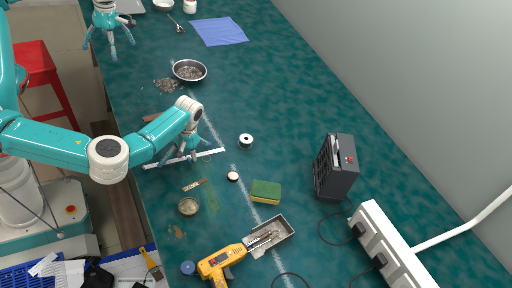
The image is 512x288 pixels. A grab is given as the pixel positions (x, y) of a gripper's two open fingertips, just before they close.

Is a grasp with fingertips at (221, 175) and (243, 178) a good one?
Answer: Yes

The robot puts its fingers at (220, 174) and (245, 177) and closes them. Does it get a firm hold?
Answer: Yes

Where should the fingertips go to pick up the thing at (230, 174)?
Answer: [[223, 174], [242, 178]]

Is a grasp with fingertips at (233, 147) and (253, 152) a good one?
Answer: No

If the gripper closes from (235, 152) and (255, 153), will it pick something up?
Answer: No

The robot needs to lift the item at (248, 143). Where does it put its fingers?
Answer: [[235, 140], [255, 145]]

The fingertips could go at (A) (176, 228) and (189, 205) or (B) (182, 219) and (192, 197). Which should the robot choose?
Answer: B

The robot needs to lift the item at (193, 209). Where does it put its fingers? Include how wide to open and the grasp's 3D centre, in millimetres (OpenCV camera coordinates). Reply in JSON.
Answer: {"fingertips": [[174, 207], [202, 209]], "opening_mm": 83, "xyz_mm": [-204, 196, 1141]}

